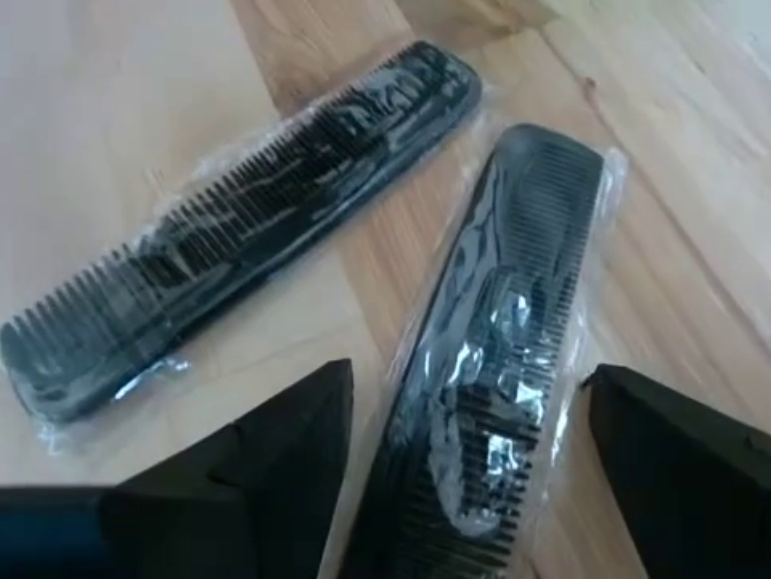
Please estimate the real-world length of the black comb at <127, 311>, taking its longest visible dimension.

9.9 centimeters

